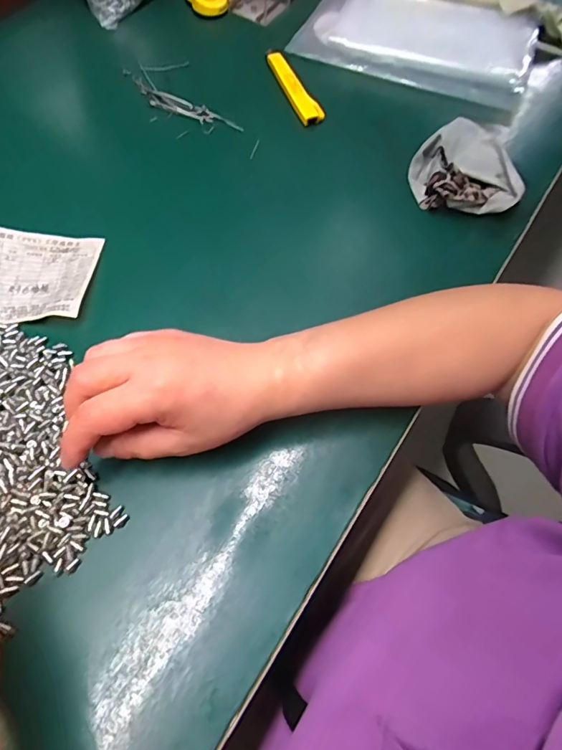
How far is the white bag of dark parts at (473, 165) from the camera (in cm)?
44.3
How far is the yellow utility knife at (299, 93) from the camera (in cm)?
50.6
